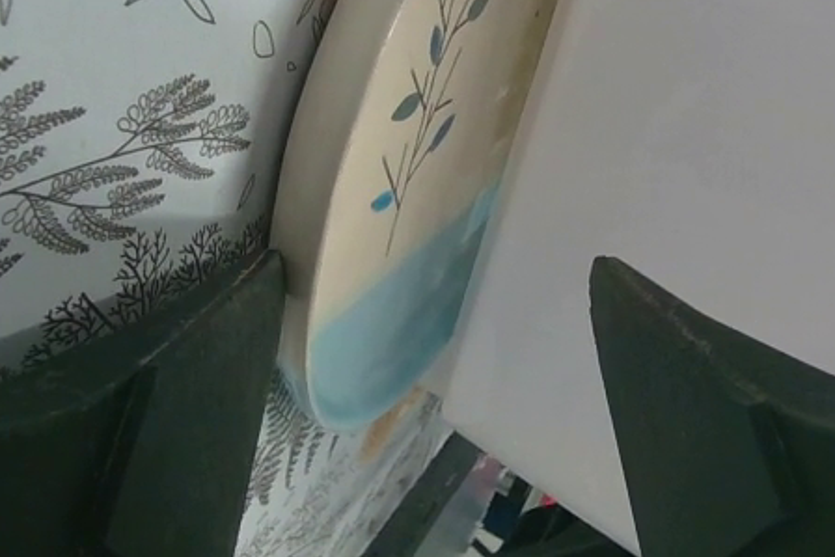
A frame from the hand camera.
Q: Sideways adjustment for the cream-and-pale-blue plate located at [409, 112] in millimeters? Positive means right.
A: -7
Q: Report the depth value at the cream-and-pale-blue plate located at [409, 112]. Answer in millimeters.
A: 184
